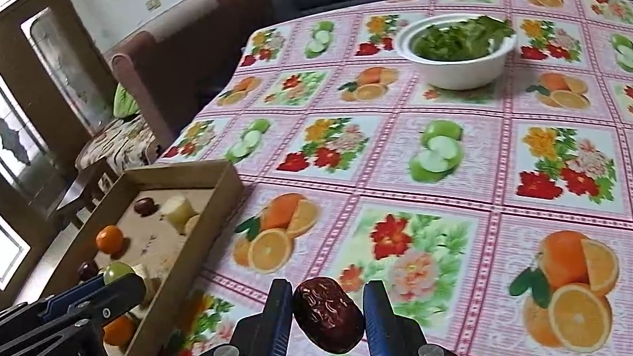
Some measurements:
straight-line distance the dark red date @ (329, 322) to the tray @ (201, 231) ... 9 inches
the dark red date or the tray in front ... The dark red date
